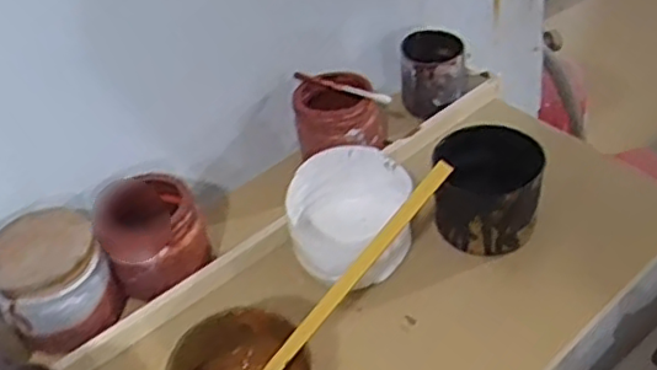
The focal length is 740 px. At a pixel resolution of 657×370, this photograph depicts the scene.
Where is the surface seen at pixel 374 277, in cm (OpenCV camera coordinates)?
(2.7, 5.3, 42.9)

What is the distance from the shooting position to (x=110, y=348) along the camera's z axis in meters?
0.416

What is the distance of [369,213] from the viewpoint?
460 mm

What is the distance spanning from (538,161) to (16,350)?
314 millimetres

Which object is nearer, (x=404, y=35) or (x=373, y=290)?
(x=373, y=290)

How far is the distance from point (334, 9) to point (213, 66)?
0.317 feet

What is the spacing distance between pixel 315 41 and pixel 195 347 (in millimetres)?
245

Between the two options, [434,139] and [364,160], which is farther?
[434,139]

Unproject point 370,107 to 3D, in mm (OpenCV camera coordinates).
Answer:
(28, -51, 486)

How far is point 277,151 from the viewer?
1.777 ft

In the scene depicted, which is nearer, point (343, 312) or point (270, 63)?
point (343, 312)

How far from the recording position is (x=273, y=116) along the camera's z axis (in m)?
0.530

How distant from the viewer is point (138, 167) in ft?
1.537

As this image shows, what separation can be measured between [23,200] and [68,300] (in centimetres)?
7.2

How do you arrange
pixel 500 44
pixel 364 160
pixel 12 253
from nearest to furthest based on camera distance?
1. pixel 12 253
2. pixel 364 160
3. pixel 500 44

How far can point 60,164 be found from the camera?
0.444 metres

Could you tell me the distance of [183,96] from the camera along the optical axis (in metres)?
0.487

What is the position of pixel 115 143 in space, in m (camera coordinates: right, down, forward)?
(-0.129, -0.026, 0.460)

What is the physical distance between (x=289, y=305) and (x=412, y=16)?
25.5 centimetres

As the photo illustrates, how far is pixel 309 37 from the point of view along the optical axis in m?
0.517

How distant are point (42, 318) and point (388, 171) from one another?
0.675ft

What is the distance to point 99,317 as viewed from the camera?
421mm

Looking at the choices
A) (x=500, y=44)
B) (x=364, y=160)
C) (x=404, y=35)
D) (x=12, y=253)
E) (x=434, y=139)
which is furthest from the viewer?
(x=500, y=44)
